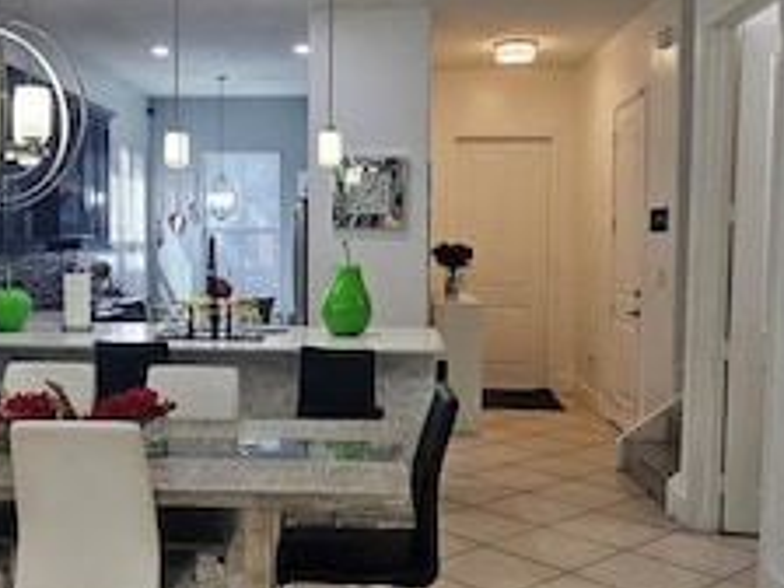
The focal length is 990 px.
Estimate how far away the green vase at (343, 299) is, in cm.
473.4
